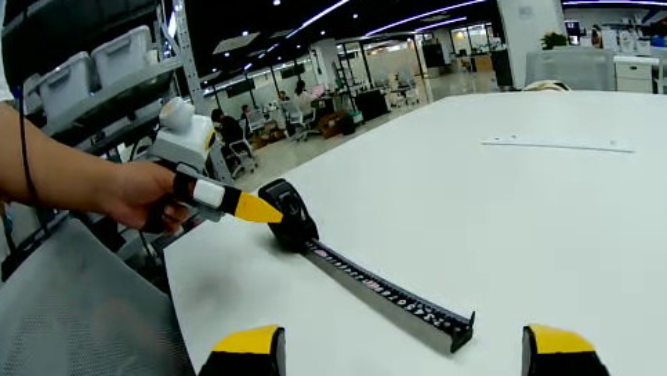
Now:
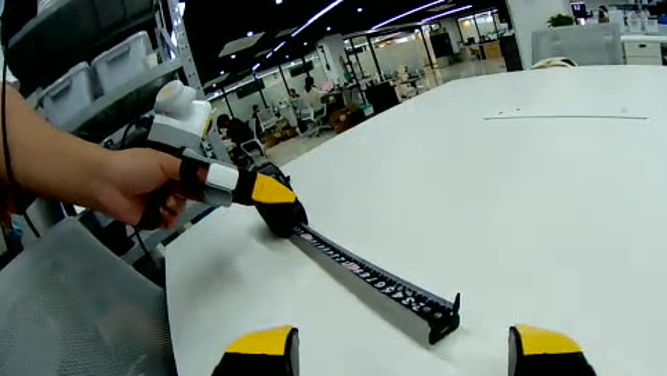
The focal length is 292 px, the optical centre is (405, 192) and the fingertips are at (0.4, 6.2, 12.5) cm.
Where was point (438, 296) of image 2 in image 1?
[455, 313]
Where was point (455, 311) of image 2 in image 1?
[470, 326]
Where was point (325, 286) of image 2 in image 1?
[341, 300]
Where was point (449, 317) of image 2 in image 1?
[465, 331]
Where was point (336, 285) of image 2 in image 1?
[354, 300]
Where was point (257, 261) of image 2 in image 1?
[263, 270]
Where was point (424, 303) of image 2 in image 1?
[443, 319]
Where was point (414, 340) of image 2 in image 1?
[435, 351]
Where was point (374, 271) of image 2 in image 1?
[394, 290]
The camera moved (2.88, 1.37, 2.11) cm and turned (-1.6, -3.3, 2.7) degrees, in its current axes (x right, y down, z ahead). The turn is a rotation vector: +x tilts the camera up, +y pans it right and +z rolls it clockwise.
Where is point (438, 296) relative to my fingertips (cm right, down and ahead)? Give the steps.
In image 1: (455, 313)
Lens distortion: too large to triangulate
Depth ≈ 16.6 cm
Right of the camera ≈ 2.0 cm
Down from the camera ≈ 6.2 cm
From the fingertips = (right, down, depth) − fingertips = (2.0, 6.2, 16.6) − (0.4, 6.2, 12.5) = (1.6, 0.0, 4.1) cm
Between the fingers? no
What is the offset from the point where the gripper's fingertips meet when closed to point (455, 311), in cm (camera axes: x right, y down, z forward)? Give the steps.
In image 1: (470, 326)
Lens distortion: too large to triangulate
Depth ≈ 15.3 cm
Right of the camera ≈ 2.8 cm
Down from the camera ≈ 6.7 cm
From the fingertips = (right, down, depth) − fingertips = (2.8, 6.7, 15.3) − (0.4, 6.2, 12.5) = (2.4, 0.5, 2.8) cm
Between the fingers? no
